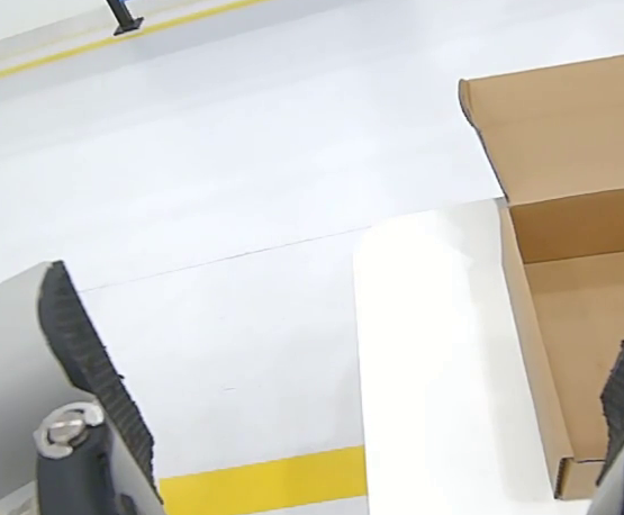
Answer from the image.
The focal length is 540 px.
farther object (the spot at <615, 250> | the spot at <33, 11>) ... The spot at <33, 11>
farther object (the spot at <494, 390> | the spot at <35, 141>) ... The spot at <35, 141>
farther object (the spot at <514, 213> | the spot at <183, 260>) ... The spot at <183, 260>
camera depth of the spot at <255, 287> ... 142cm
